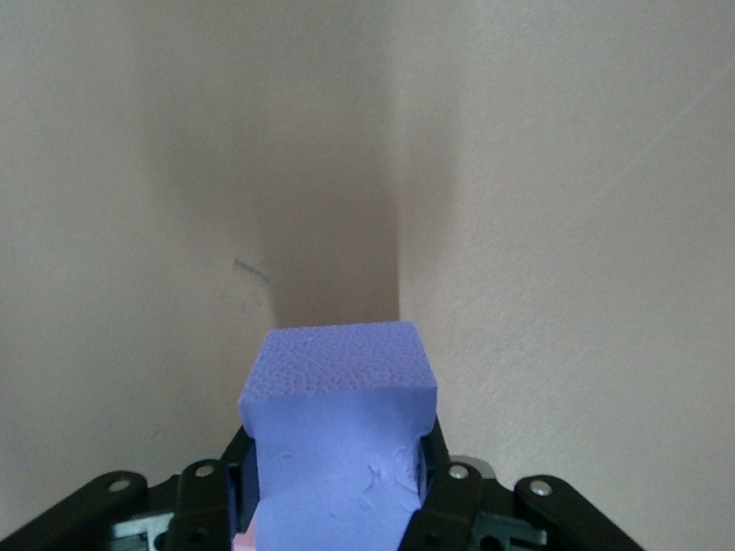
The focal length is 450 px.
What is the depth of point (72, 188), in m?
0.227
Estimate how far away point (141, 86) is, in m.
0.211
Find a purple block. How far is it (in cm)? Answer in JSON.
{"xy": [338, 402], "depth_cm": 13.1}
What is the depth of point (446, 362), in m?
0.230
